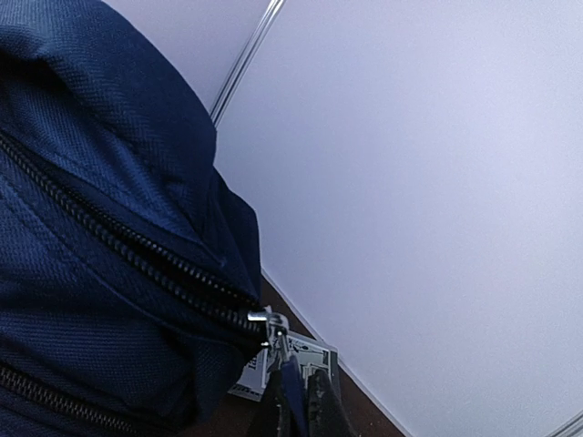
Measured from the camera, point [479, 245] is 0.51 m away.
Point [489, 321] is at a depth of 0.48 m.
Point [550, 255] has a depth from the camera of 0.42 m.
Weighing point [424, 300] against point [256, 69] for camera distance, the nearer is point [424, 300].
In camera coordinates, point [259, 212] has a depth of 0.82 m.
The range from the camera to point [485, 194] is 0.50 m.
